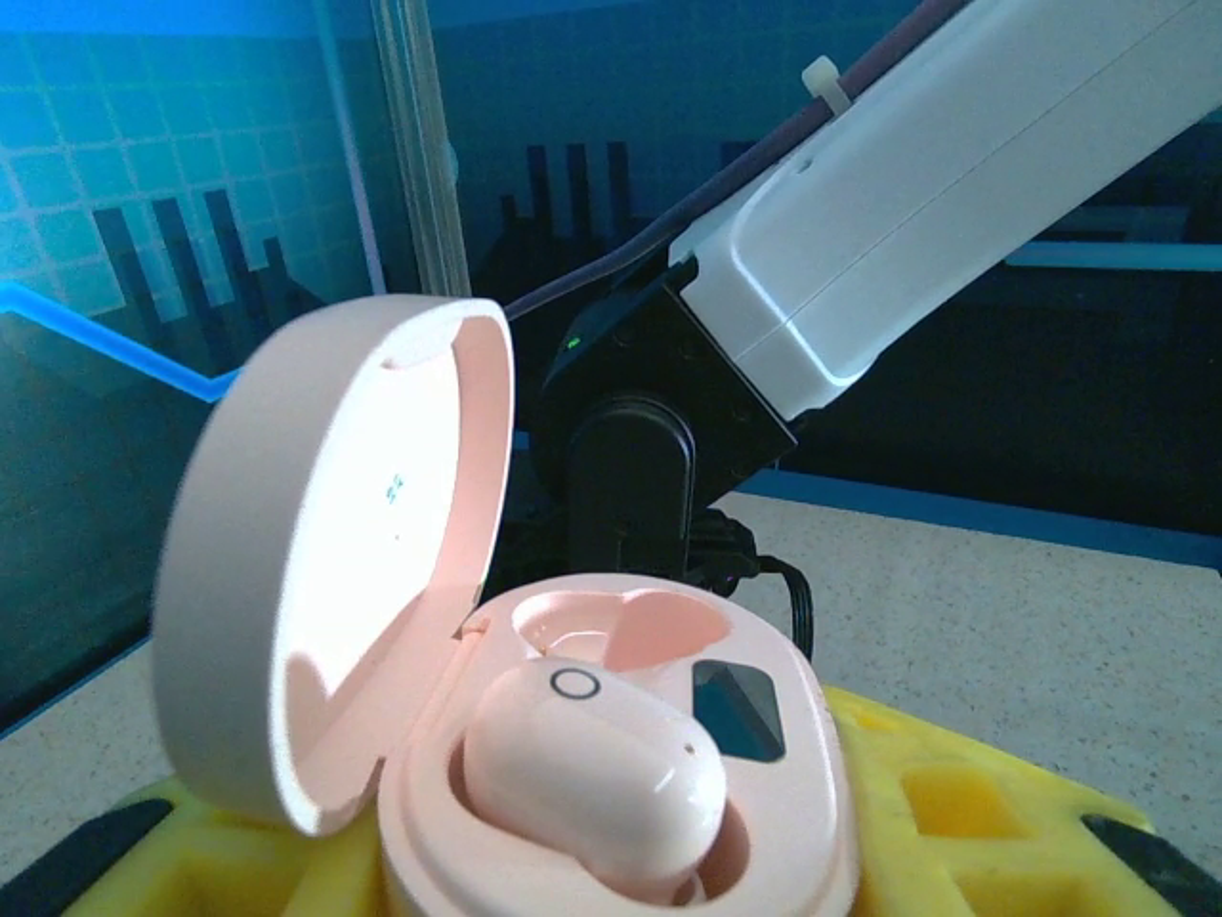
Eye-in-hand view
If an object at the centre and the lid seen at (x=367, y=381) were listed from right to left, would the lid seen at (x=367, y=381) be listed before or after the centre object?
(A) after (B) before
A
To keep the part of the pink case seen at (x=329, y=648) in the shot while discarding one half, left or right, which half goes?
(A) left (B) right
B
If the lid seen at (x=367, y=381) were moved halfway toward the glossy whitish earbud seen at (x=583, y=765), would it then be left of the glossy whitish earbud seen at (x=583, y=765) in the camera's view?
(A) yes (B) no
A
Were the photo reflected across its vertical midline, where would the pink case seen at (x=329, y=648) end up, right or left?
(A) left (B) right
B
